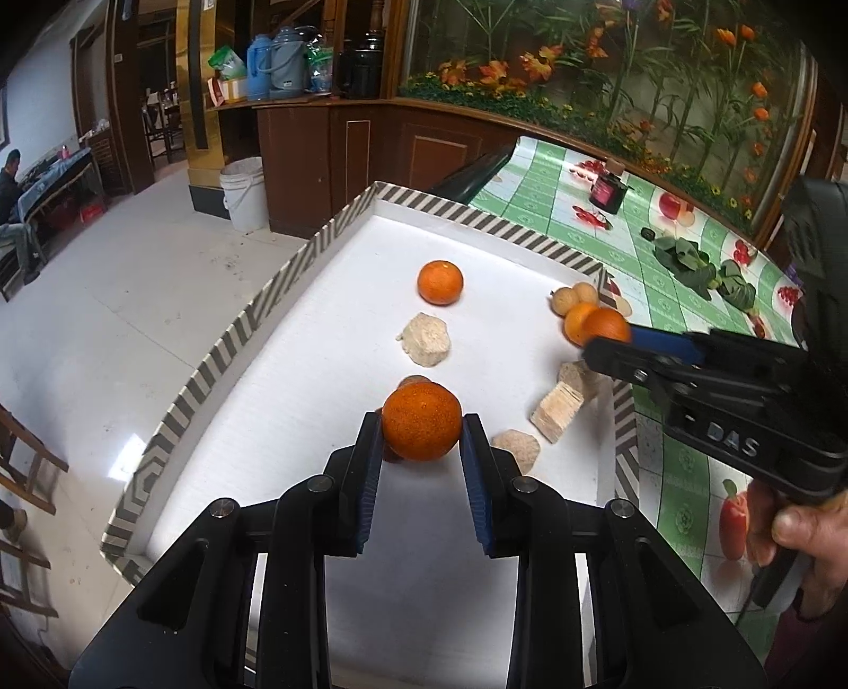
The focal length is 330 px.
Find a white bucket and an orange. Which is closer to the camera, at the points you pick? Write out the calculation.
White bucket: at (243, 178), depth ≈ 136.9 cm
Orange: at (422, 417), depth ≈ 11.3 cm
Depths: 11.3 < 136.9
Closer: orange
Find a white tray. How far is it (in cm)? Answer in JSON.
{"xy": [422, 608], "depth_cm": 11.3}
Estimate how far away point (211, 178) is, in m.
1.50
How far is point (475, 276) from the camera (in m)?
0.26
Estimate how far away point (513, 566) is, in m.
0.13
